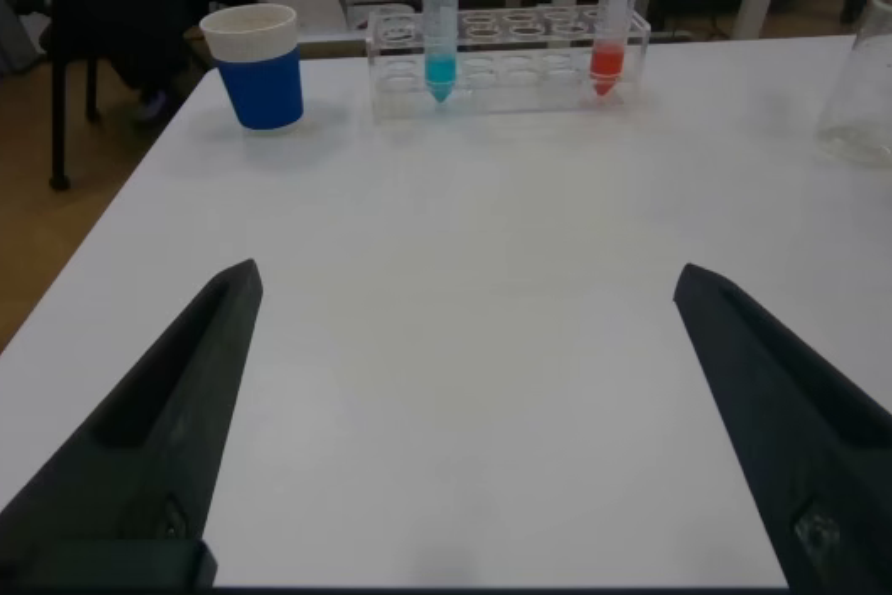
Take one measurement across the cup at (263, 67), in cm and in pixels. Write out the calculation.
True size ≈ 6.2 cm
Opposite edges: (219, 70), (297, 65)
Size in pixels = √((297 - 219)² + (70 - 65)²) = 78 px
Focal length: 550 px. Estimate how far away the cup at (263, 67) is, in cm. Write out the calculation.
Depth = focal length × true size / size in pixels = 550 × 6.2 / 78 = 43.7 cm
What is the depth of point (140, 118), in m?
2.126
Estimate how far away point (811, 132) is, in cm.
45.3
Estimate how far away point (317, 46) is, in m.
1.975
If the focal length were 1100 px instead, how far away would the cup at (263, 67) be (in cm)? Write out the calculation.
Depth = focal length × true size / size in pixels = 1100 × 6.2 / 78 = 87.4 cm
